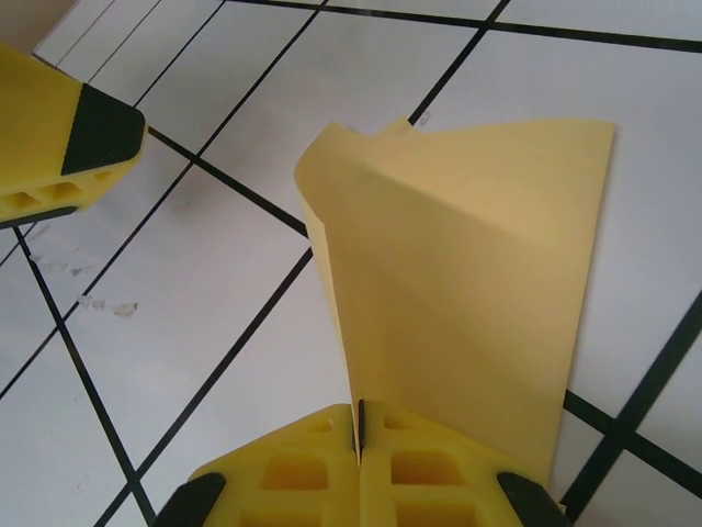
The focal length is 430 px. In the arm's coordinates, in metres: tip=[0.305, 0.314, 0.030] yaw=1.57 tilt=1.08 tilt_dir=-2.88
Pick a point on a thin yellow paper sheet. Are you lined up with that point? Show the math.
Thin yellow paper sheet: pixel (452, 236)
Going straight down, the gripper lands at: (394, 442)
Error right in the picture ≈ 0.023 m
Error up in the picture ≈ 0.053 m
Picture right, in the arm's axes = (cos(yaw), sin(yaw)) = (cos(1.57), sin(1.57)) = (0.001, 1.000)
Picture up, in the arm's axes = (-sin(yaw), cos(yaw)) = (-1.000, 0.001)
Move = error right × picture right + error up × picture up = 0.023 × (0.001, 1.000) + 0.053 × (-1.000, 0.001) = (-0.053, 0.023) m
New position = tip + move = (0.305, 0.314) + (-0.053, 0.023) = (0.252, 0.337) m
Length of the move = √((-0.053)² + 0.023²) = 0.058 m
Lined up (within 0.02 m)? 0.058 ≥ 0.02, so no
